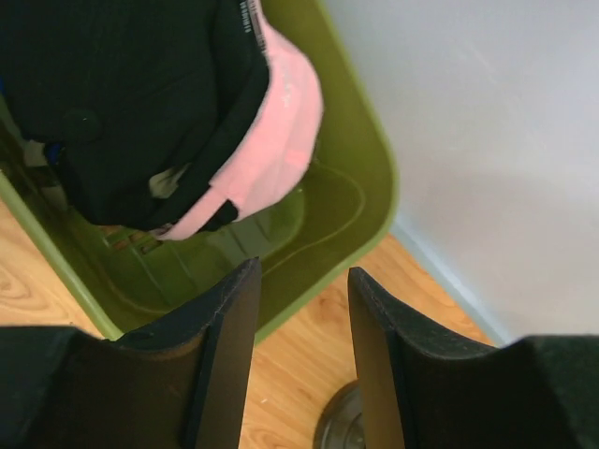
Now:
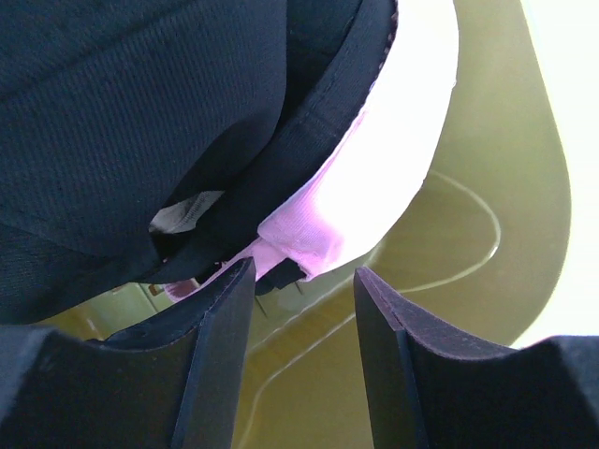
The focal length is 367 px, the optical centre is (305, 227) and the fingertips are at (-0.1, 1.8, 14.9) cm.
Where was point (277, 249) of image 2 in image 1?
[221, 193]
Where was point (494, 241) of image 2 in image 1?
[361, 203]
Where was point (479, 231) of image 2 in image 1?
[354, 199]
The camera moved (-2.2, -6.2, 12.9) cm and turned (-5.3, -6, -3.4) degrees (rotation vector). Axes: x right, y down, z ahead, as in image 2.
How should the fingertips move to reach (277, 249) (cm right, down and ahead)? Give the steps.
Match in image 1: (221, 193)
Lens distortion: small
Corrected for the turn = (221, 193) rotated by (5.3, 6, 3.4) degrees = (263, 155)
Shift in y = 155 - 249 = -94 px
Pixels from centre = 155 - 227 = -72 px
Depth = (focal length × move down - pixels from centre × move ahead) / shift = (367 × (-6.2) - (-72) × 12.9) / (-94) = (-2275.4 - (-928.8)) / (-94) = -1346.6 / (-94) = 14.3 cm
Right of the camera = (x - centre x) × depth / focal length = (277 - 305) × 14.3 / 367 = -1.1 cm
Down from the camera = (y - centre y) × depth / focal length = (249 - 227) × 14.3 / 367 = 0.9 cm
Offset = (right, down, depth) - fingertips = (-1.1, 0.9, 14.3) - (-0.1, 1.8, 14.9) = (-1.0, -0.9, -0.6) cm
Is that point where the fingertips would close? maybe
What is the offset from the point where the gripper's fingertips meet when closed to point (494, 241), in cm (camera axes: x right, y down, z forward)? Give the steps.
Match in image 1: (361, 203)
Lens distortion: small
Corrected for the turn = (361, 203) rotated by (5.3, 6, 3.4) degrees = (404, 172)
Shift in x = 404 - 494 = -90 px
Pixels from centre = 404 - 305 = 99 px
Depth = (focal length × move right - pixels from centre × move ahead) / shift = (367 × (-2.2) - 99 × 12.9) / (-90) = (-807.4 - 1277.1) / (-90) = -2084.5 / (-90) = 23.2 cm
Right of the camera ≈ 12.1 cm
Down from the camera ≈ 0.9 cm
Offset = (right, down, depth) - fingertips = (12.1, 0.9, 23.2) - (-0.1, 1.8, 14.9) = (12.2, -0.9, 8.3) cm
Is that point where the fingertips would close? no
